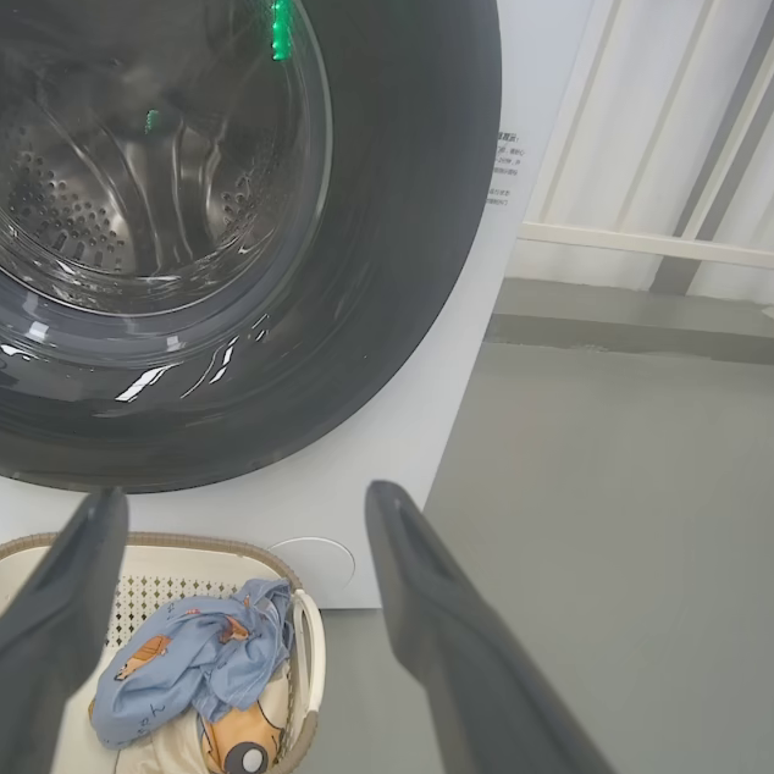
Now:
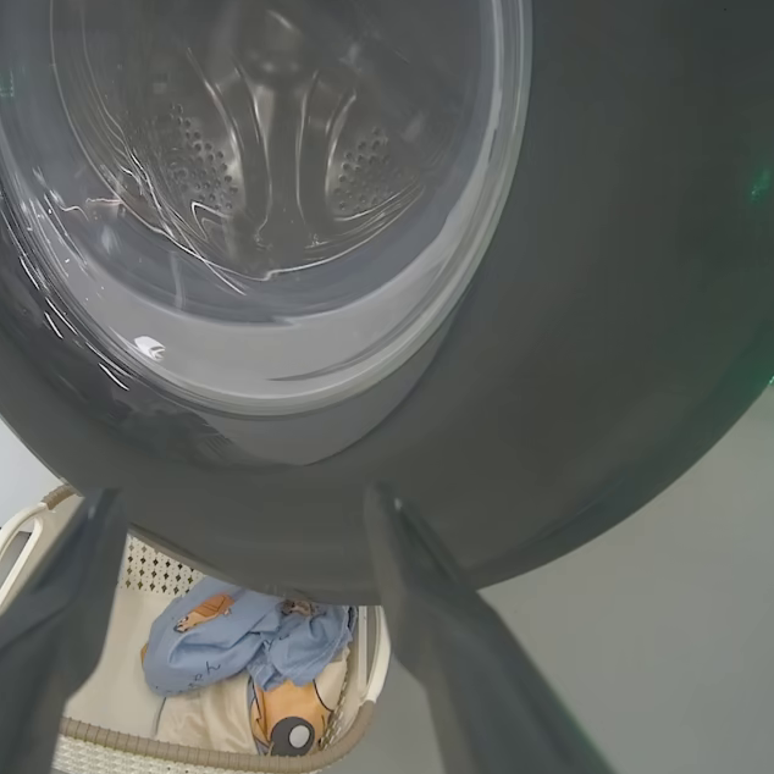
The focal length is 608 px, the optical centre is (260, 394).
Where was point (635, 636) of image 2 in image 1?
[565, 605]
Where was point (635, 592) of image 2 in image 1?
[560, 564]
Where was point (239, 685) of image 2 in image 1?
[189, 722]
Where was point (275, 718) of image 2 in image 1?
[226, 747]
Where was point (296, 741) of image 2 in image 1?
[250, 766]
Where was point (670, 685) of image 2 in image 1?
[604, 645]
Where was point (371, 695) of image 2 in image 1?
[313, 705]
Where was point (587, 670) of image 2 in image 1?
[526, 646]
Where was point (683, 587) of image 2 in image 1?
[602, 552]
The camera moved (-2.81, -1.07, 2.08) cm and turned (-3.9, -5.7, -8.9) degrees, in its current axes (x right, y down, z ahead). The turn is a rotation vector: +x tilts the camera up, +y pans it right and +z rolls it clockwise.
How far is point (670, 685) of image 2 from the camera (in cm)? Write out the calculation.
Same point in image 1: (604, 645)
Lens distortion: too large to triangulate
Estimated depth ~ 59.7 cm
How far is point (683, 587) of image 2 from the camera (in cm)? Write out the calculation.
Same point in image 1: (602, 552)
Lens distortion: too large to triangulate
Estimated depth ~ 69.9 cm
